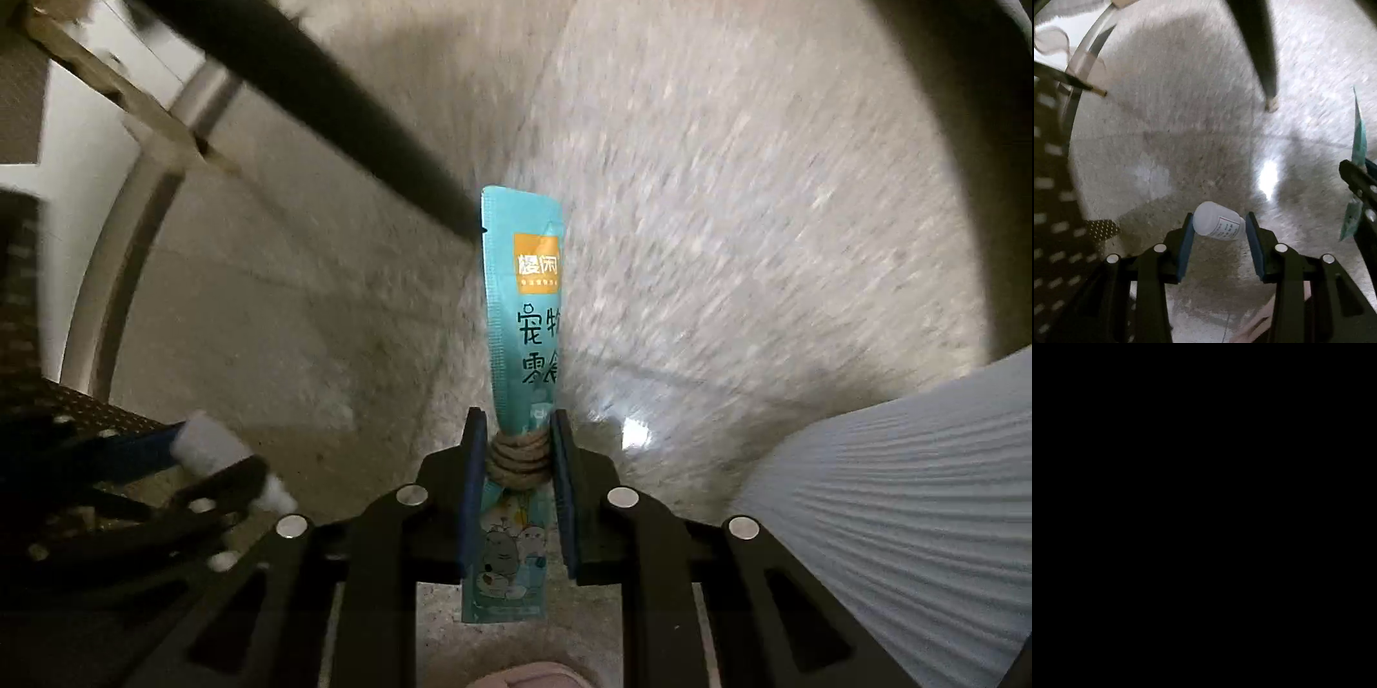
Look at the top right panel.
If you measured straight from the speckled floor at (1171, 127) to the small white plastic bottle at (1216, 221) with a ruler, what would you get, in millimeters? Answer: 251
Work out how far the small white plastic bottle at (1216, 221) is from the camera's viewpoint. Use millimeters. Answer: 105
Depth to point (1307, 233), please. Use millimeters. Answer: 244
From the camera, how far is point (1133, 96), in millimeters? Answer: 337
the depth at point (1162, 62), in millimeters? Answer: 321
